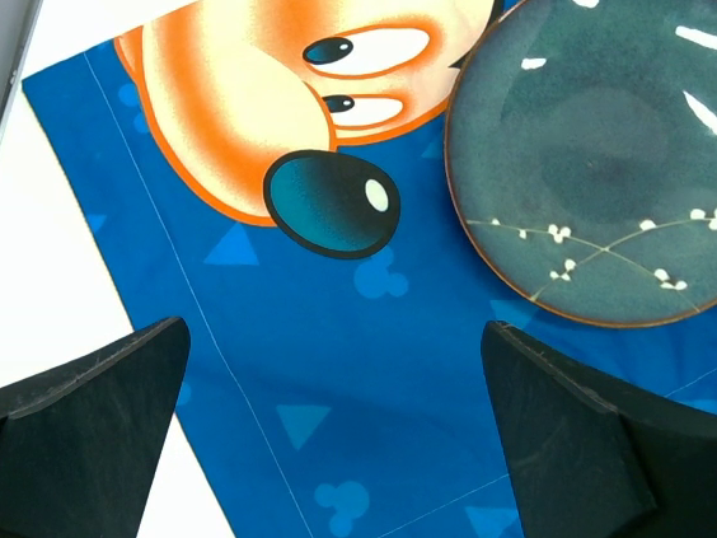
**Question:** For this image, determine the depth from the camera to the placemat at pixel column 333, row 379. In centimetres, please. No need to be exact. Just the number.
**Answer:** 32

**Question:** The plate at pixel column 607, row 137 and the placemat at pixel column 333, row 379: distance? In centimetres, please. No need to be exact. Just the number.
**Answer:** 23

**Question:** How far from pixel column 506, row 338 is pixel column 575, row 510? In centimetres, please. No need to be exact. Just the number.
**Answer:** 5

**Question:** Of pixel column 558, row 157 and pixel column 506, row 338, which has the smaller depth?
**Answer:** pixel column 506, row 338

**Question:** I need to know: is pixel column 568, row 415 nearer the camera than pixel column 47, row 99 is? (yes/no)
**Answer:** Yes.

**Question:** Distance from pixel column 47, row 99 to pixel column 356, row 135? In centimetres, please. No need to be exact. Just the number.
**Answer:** 20

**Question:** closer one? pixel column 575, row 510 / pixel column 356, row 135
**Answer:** pixel column 575, row 510

